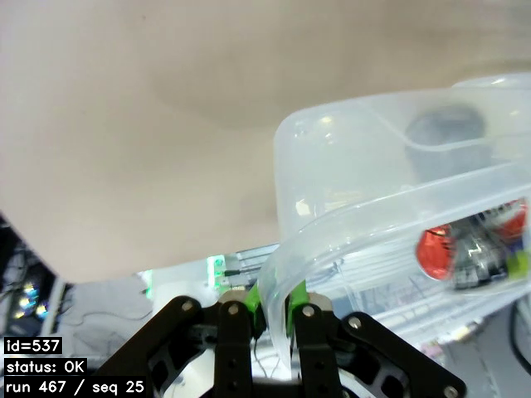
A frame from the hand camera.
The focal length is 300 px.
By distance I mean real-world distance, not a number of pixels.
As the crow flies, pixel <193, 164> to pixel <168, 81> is 102 mm.
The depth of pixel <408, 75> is 286 mm.
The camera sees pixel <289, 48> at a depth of 259 mm.
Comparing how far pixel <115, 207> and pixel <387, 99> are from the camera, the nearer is pixel <387, 99>.
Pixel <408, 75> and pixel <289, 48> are 138 mm apart.
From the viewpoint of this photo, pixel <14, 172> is 296 mm away.
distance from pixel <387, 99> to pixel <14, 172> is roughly 470 mm
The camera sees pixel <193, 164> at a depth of 333 mm.
